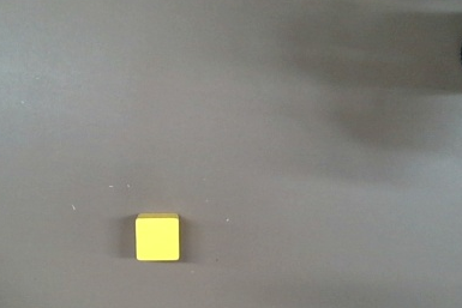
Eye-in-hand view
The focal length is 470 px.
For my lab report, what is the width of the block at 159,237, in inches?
I'd put it at 2.1 inches.
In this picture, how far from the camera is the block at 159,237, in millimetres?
Around 538 millimetres.
